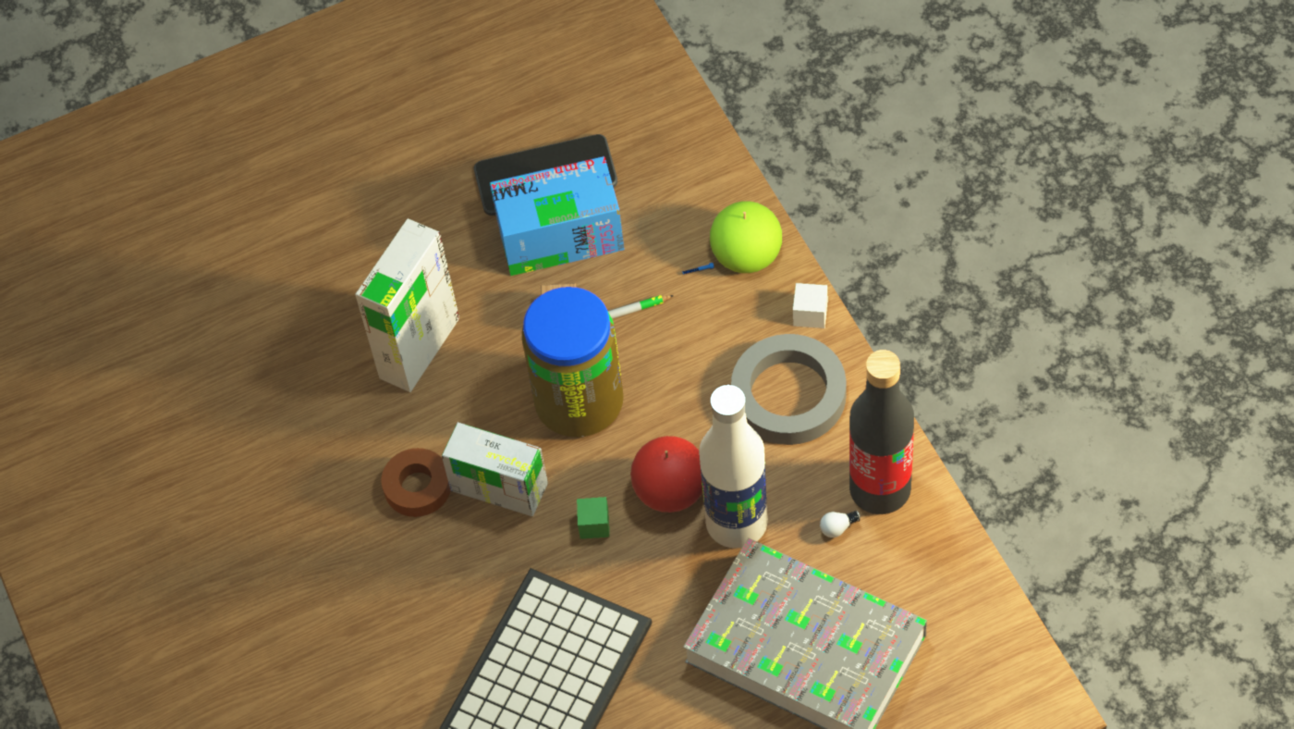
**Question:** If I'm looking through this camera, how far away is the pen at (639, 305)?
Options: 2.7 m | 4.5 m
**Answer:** 2.7 m

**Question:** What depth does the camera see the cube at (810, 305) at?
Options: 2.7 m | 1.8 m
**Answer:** 2.7 m

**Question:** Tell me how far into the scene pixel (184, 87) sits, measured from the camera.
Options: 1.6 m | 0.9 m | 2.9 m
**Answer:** 2.9 m

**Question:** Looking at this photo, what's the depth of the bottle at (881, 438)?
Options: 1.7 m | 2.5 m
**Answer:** 2.5 m

